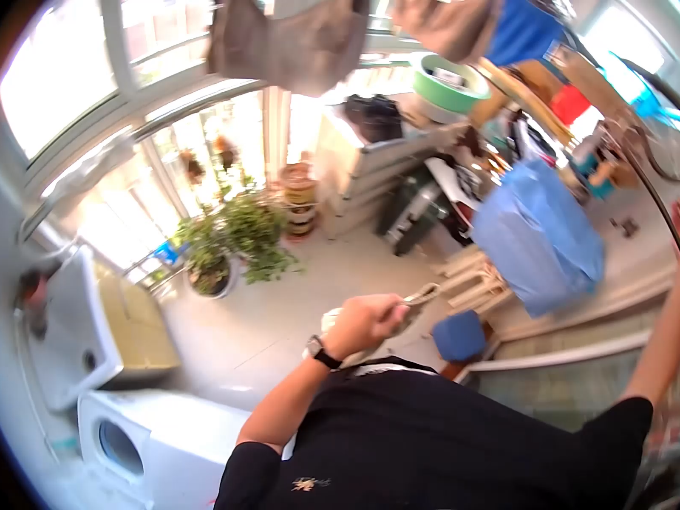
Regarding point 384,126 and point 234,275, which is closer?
point 384,126

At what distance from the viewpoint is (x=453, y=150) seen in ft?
5.070

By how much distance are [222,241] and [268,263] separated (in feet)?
0.843

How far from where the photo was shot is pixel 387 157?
1108 mm

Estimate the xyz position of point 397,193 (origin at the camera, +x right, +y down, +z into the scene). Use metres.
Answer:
(0.334, -0.361, 1.475)

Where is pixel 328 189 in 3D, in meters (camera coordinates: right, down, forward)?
(-0.060, -0.326, 1.272)

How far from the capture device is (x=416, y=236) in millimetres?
1576

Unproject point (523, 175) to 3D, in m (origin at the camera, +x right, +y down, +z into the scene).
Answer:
(0.880, -0.395, 0.997)

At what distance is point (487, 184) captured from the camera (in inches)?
58.48

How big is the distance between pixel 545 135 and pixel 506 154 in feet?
1.479

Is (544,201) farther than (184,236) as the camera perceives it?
No

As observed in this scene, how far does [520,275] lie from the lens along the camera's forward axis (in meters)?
1.003

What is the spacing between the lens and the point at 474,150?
4.911ft

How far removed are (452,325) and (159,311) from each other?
168.7 centimetres

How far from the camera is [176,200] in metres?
1.046

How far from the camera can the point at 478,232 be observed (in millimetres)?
1206

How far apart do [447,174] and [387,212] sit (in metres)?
0.504

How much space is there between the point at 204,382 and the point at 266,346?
46.5cm

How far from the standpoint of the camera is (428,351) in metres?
1.551

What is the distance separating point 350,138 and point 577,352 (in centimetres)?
157.7

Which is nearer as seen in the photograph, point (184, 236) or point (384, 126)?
point (384, 126)
